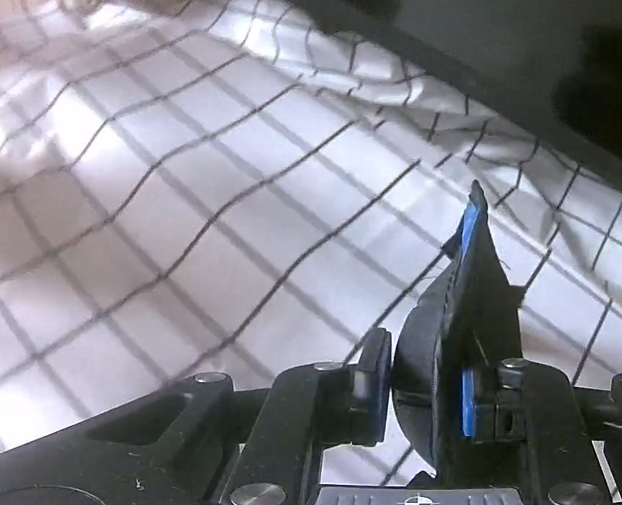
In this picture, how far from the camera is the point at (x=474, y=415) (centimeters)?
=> I'd estimate 10 cm.
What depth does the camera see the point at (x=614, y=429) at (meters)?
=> That's 0.08 m.
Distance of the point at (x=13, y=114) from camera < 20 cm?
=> No
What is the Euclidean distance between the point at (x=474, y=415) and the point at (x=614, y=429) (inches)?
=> Approximately 1 in.
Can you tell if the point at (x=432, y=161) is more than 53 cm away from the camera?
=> No
